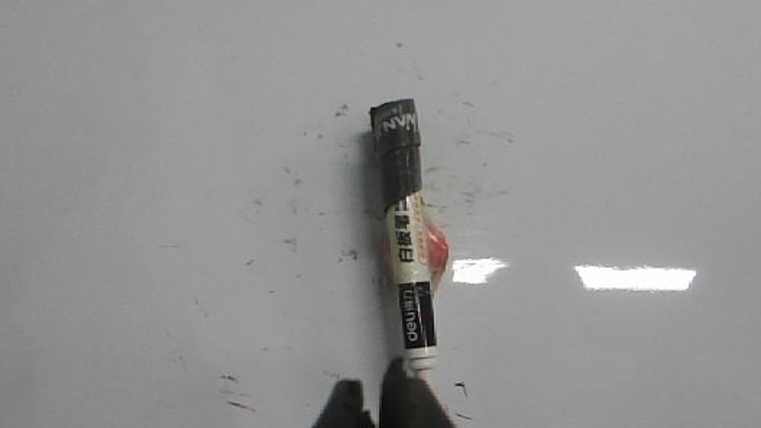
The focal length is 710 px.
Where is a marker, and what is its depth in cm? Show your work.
Location: (394, 120)
Endpoints: (392, 102), (429, 370)
Size in the image = √((429 − 392)² + (370 − 102)²) = 271 px
Physical size ≈ 11.6 cm
Depth = focal length × physical size / size in the image = 710 × 11.6 / 271 = 30.4 cm
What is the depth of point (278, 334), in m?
0.33
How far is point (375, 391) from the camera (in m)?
0.32
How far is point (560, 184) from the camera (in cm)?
32.8
